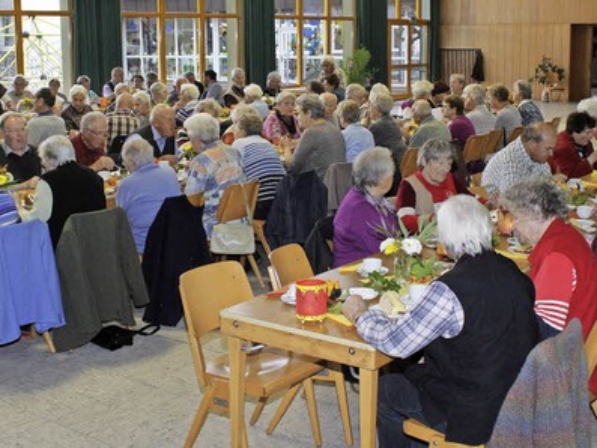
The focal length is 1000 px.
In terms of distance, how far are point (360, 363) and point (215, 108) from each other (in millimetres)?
5903

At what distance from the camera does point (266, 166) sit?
23.2 feet

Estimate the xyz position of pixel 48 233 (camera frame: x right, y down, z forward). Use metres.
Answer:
(-1.33, 0.05, 5.35)

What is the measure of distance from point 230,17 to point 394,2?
18.3ft

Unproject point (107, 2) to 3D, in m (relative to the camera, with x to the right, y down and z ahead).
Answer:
(-3.03, -3.52, 15.93)

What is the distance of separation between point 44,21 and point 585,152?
32.6 feet

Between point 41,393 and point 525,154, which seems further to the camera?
point 525,154

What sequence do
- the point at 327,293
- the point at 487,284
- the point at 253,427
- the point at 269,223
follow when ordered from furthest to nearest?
the point at 269,223 > the point at 253,427 > the point at 327,293 > the point at 487,284

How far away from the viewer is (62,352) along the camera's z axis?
5.72 m

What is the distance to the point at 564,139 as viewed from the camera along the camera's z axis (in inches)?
303

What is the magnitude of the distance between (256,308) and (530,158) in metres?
3.08

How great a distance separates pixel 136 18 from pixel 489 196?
38.6ft

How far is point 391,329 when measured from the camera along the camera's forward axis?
3374mm

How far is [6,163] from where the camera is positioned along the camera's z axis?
712cm

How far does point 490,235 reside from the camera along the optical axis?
3.32m

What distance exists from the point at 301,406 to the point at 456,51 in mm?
20104

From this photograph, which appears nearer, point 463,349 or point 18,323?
point 463,349

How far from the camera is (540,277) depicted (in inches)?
146

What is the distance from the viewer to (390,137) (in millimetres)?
8914

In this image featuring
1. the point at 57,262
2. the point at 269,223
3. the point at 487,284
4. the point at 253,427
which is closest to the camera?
the point at 487,284

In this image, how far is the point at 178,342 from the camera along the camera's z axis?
5.91 meters

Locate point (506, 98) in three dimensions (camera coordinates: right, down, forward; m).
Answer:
(2.15, -1.30, 10.35)

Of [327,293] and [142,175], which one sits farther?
[142,175]
